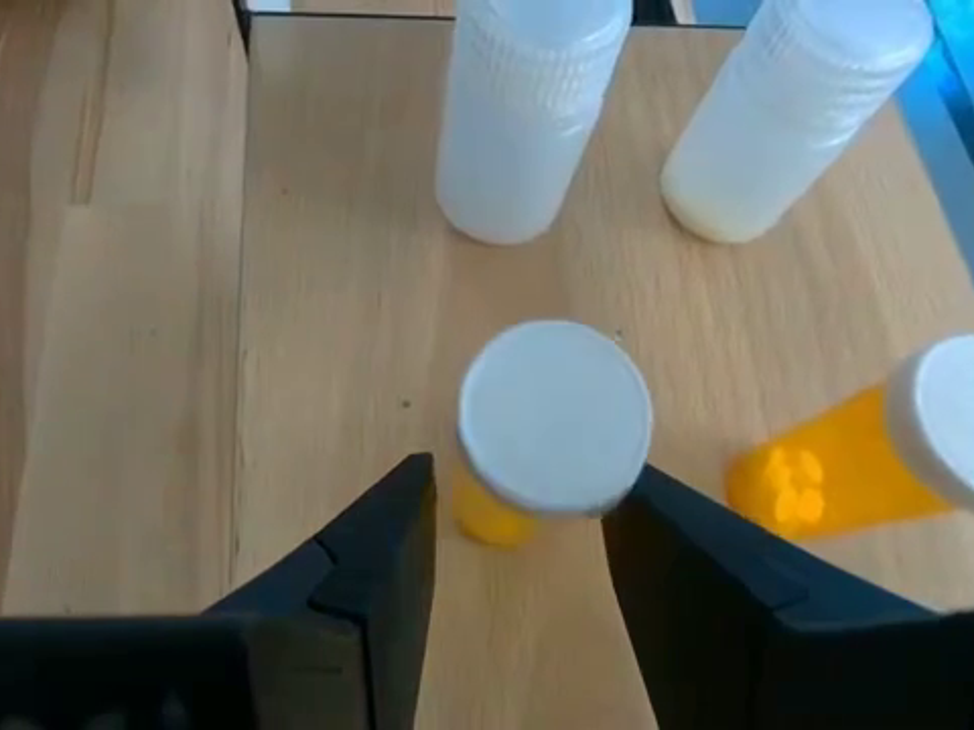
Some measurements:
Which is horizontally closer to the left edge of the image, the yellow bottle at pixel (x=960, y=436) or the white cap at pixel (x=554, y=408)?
The white cap
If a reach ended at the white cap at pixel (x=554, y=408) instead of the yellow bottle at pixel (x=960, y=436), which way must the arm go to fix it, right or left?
Right
